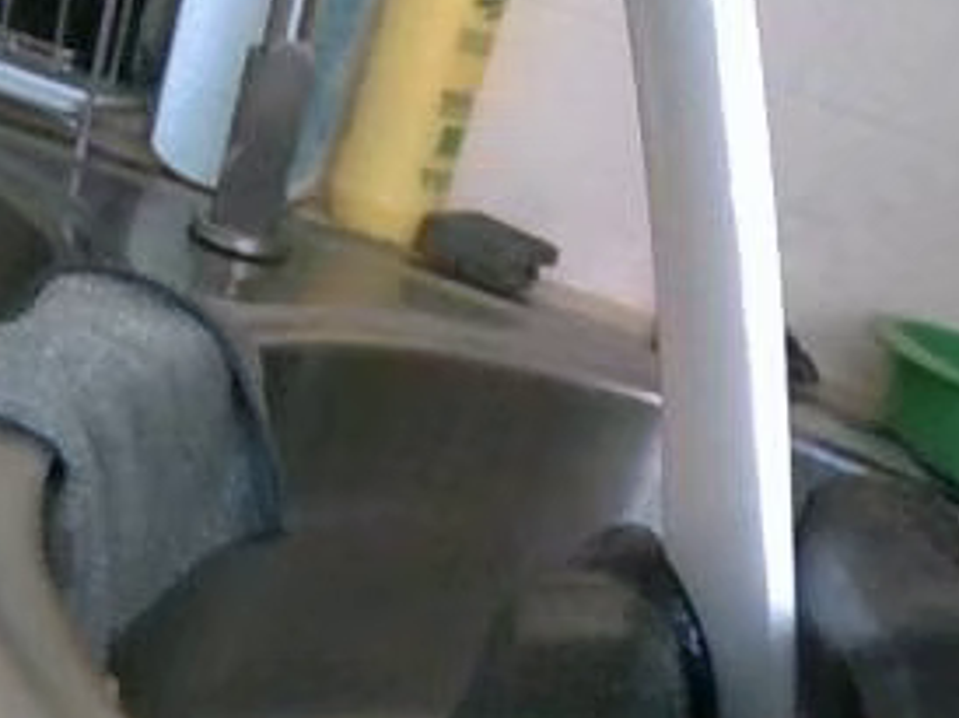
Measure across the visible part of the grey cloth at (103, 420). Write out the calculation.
True size ≈ 8.9 cm
Edges: (19, 318), (210, 551)
Apparent size = √((210 - 19)² + (551 - 318)²) = 301 px
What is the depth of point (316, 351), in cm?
47.7
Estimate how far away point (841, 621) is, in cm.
7.8
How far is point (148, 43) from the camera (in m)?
0.569
